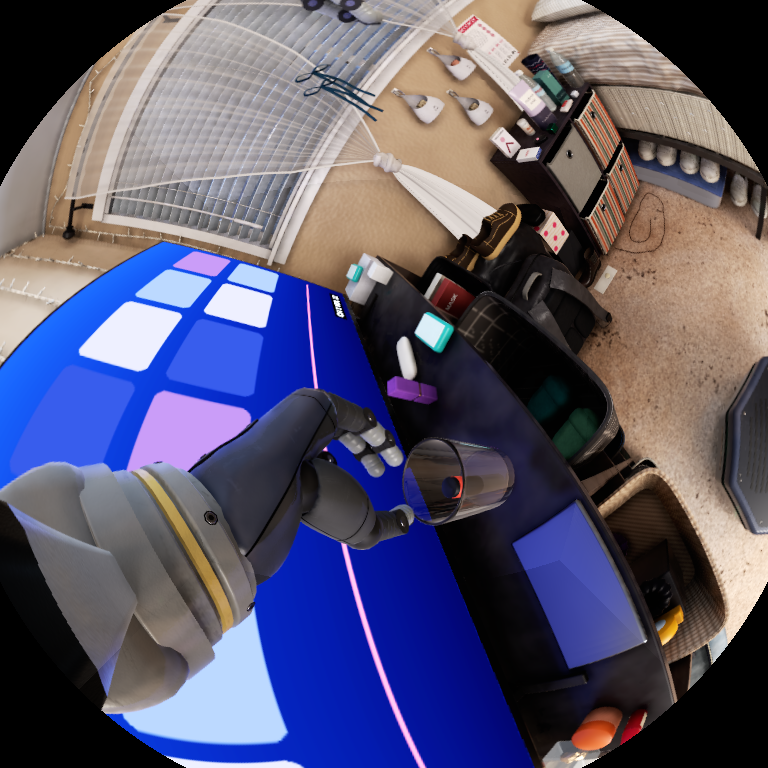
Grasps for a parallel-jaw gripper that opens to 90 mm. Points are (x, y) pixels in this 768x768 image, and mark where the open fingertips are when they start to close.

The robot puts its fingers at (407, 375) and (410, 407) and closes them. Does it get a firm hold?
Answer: Yes

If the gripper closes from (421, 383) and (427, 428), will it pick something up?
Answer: No

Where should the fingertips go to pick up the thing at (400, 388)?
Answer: [[403, 403], [418, 379]]

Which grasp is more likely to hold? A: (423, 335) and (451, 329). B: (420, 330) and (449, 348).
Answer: B

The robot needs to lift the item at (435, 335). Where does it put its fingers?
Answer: [[426, 351], [446, 314]]

